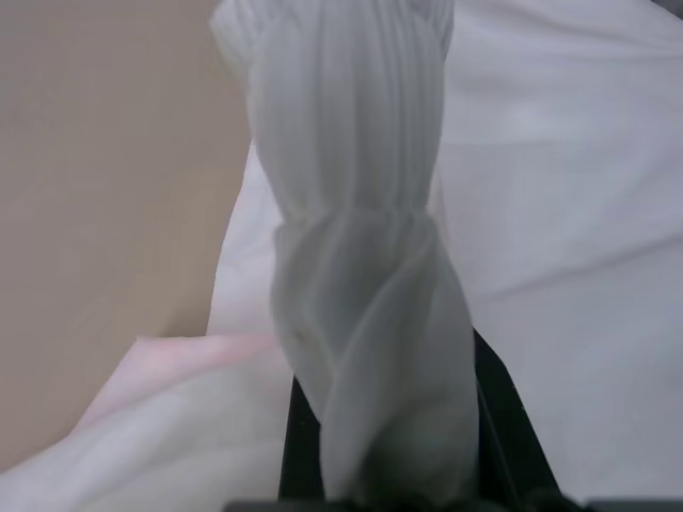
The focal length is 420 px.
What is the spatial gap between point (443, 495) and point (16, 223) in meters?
0.234

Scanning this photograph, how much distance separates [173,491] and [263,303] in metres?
0.076

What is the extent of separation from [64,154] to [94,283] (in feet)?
0.251

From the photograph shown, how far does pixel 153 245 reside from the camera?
19.7 centimetres

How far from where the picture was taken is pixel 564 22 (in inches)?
7.50

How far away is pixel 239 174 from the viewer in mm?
204

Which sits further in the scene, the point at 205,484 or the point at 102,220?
the point at 102,220

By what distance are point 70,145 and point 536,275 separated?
0.235m

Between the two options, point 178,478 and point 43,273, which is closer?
point 178,478

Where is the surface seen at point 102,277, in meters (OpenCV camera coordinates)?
(-0.109, 0.009, 0.196)

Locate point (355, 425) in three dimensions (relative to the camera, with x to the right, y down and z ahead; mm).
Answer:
(3, 26, 66)

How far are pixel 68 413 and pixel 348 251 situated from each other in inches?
6.54

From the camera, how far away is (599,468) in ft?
0.460

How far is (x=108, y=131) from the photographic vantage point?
219mm

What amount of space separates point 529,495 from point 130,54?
277 mm

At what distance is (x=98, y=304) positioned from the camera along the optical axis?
0.629 feet

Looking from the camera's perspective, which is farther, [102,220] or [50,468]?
[102,220]

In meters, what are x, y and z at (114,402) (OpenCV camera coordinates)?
(-0.087, 0.057, 0.165)

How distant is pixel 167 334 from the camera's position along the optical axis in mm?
179

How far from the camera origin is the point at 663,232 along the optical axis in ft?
0.536

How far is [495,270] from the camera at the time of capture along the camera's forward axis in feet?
0.567
